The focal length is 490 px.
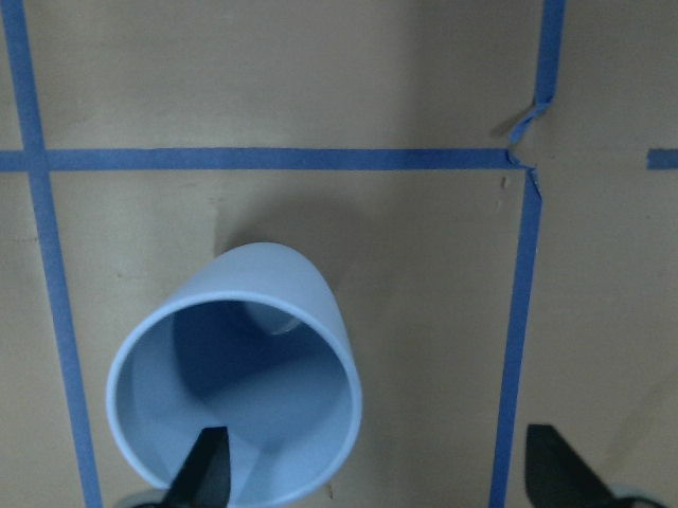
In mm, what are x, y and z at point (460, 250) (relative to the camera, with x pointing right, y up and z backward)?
(59, 2, -249)

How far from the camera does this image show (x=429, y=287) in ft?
0.834

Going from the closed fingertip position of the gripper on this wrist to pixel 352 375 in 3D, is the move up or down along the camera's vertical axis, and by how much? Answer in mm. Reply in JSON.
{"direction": "up", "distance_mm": 20}

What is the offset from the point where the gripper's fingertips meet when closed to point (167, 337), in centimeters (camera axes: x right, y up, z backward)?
(-8.1, 2.5, -3.2)

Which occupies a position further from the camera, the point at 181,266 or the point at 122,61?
the point at 181,266

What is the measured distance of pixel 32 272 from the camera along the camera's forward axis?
24.4cm

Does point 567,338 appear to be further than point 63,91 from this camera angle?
Yes

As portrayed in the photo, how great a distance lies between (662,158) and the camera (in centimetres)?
24.1

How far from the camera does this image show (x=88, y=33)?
0.215 m

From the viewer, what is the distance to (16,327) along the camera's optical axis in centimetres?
25.2

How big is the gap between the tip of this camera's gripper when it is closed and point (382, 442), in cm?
13.1

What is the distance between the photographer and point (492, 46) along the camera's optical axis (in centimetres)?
22.3

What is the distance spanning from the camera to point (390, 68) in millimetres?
224

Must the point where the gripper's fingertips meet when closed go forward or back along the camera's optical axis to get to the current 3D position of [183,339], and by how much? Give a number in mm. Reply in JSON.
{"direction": "forward", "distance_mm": 49}

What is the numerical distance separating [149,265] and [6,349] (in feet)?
0.300

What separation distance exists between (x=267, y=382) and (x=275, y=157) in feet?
0.349

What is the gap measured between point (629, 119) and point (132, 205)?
24.3 centimetres

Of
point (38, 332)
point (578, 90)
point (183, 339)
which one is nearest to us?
point (183, 339)

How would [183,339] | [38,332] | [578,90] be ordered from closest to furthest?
[183,339]
[578,90]
[38,332]

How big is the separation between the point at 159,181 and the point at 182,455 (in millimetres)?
126

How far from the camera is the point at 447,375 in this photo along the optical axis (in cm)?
27.0

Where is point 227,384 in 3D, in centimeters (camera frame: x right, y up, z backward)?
(-5.3, -6.0, -22.2)

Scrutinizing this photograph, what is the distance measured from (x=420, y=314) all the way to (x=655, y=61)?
0.164 m

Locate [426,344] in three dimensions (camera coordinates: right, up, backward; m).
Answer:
(0.045, -0.049, -0.264)

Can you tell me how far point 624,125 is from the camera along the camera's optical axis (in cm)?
23.5

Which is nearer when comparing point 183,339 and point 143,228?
point 183,339

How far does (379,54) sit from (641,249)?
16.7cm
